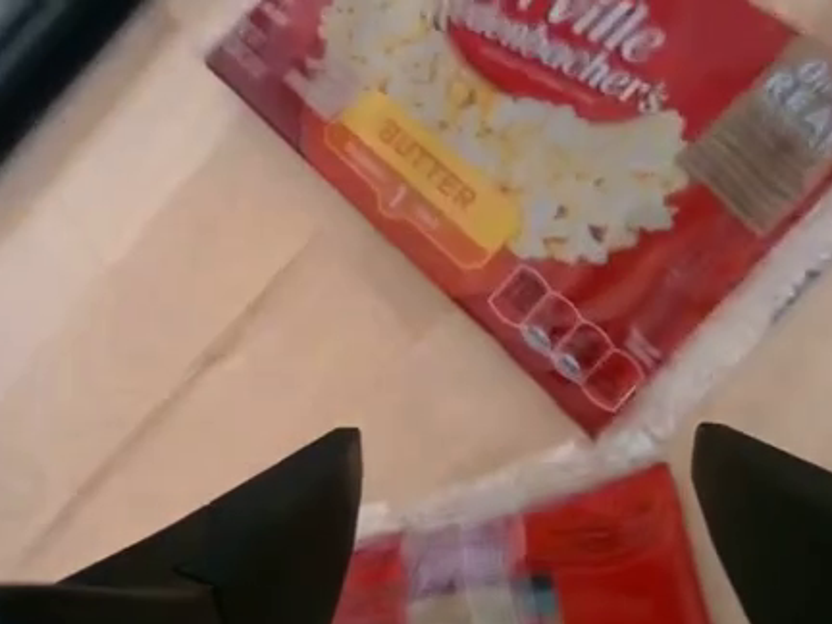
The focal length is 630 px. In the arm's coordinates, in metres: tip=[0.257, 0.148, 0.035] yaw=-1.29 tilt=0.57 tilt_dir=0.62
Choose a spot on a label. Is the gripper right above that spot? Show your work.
Label: pixel (524, 598)
Where the gripper would land: (554, 465)
Gap right in the picture ≈ -0.007 m
Gap up in the picture ≈ -0.031 m
Picture right, in the arm's axes = (cos(yaw), sin(yaw)) = (cos(-1.29), sin(-1.29)) = (0.277, -0.961)
Picture up, in the arm's axes = (-sin(yaw), cos(yaw)) = (0.961, 0.277)
Move = gap right * picture right + gap up * picture up = -0.007 * (0.277, -0.961) + (-0.031) * (0.961, 0.277) = (-0.032, -0.002) m
New position = tip + move = (0.257, 0.148) + (-0.032, -0.002) = (0.225, 0.146) m
Length of the move = sqrt((-0.032)^2 + (-0.002)^2) = 0.032 m
Lined up (within 0.02 m)? 0.032 >= 0.02, so no
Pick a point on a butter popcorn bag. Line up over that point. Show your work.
Butter popcorn bag: pixel (563, 183)
Where the gripper would land: (554, 465)
Gap right in the picture ≈ 0.005 m
Gap up in the picture ≈ 0.069 m
Picture right, in the arm's axes = (cos(yaw), sin(yaw)) = (cos(-1.29), sin(-1.29)) = (0.277, -0.961)
Picture up, in the arm's axes = (-sin(yaw), cos(yaw)) = (0.961, 0.277)
Move = gap right * picture right + gap up * picture up = 0.005 * (0.277, -0.961) + 0.069 * (0.961, 0.277) = (0.068, 0.014) m
New position = tip + move = (0.257, 0.148) + (0.068, 0.014) = (0.325, 0.162) m
Length of the move = sqrt(0.068^2 + 0.014^2) = 0.069 m
Lined up before the move (within 0.02 m)? 0.069 >= 0.02, so no
